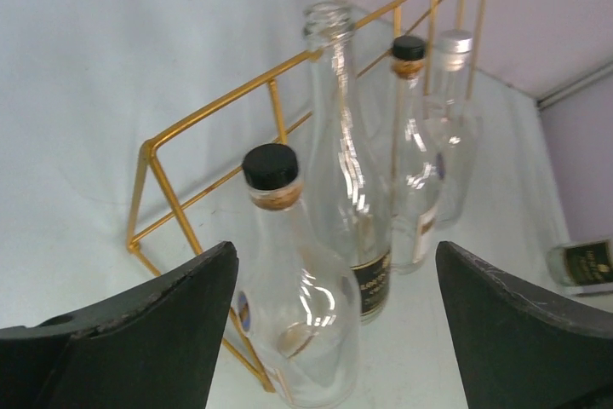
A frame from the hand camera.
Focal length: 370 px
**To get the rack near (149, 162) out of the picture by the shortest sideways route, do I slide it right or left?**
left

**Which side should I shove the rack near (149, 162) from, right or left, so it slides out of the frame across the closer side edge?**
right

